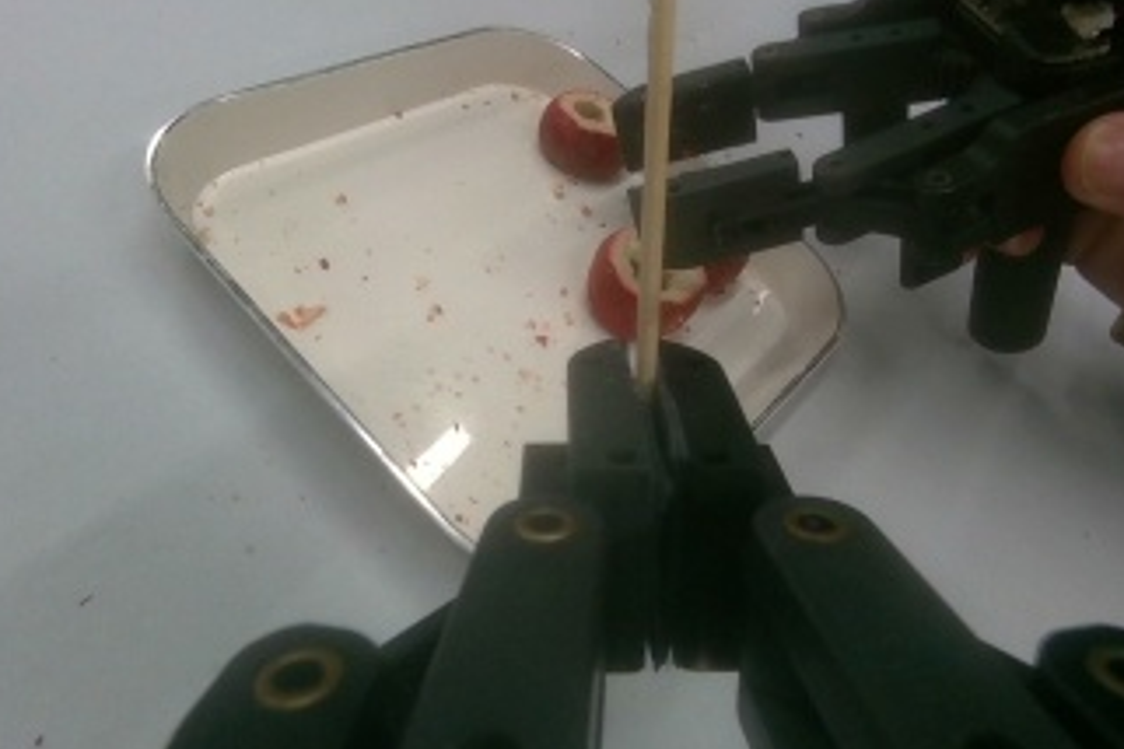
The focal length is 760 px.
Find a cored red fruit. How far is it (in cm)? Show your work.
Pixel: (576, 124)
Edges: (581, 92), (581, 176)
Size in pixels = 176 − 92 = 84 px
Physical size ≈ 2.7 cm
Depth = focal length × physical size ÷ size in pixels = 760 × 2.7 ÷ 84 = 24.4 cm
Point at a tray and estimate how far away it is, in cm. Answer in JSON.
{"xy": [369, 204], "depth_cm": 20.7}
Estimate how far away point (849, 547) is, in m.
0.067
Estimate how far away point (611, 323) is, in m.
0.204
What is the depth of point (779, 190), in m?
0.177
